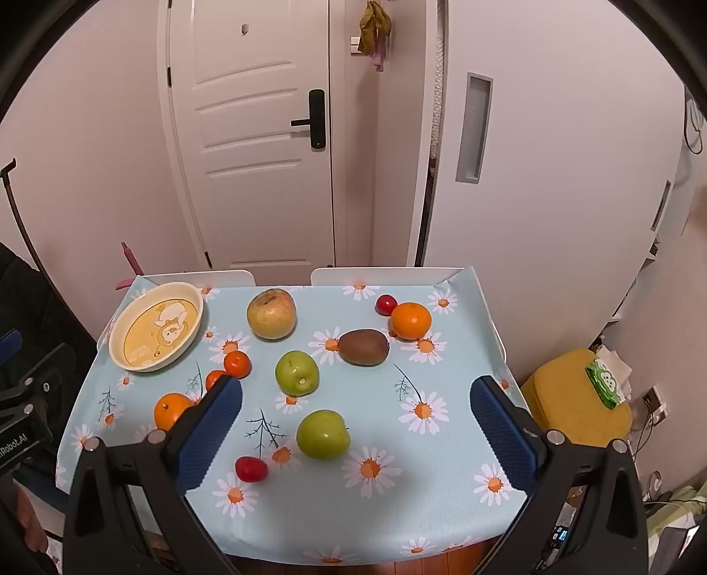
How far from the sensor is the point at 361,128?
0.97m

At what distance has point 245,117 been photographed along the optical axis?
2.971 ft

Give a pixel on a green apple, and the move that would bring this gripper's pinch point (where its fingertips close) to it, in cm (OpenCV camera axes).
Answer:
[324,434], offset (-3.0, 9.0, 10.6)

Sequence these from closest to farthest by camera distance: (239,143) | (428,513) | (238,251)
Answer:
1. (428,513)
2. (239,143)
3. (238,251)

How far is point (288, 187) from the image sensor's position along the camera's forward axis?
3.797 ft

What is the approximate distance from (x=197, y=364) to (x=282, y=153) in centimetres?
102.5

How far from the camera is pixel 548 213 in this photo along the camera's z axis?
42.9 centimetres

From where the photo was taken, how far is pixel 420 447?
0.859 ft

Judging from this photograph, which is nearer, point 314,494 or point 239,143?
point 314,494

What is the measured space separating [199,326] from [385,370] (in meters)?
0.30

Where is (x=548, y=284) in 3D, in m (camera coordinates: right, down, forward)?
(0.484, -0.042, 0.554)

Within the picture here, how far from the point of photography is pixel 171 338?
36.0 centimetres

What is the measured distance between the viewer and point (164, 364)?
308mm

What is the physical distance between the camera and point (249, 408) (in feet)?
0.96

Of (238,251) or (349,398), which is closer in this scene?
(349,398)

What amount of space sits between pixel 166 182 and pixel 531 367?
1763 mm

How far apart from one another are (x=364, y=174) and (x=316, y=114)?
0.35 metres

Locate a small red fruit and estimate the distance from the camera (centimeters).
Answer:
(385, 304), 40.3 centimeters

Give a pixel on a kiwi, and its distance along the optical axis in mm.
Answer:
(363, 347), 331 mm

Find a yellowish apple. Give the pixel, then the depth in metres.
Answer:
(271, 313), 0.339 metres

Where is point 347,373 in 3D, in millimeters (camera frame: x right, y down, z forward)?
(-8, 92, 337)
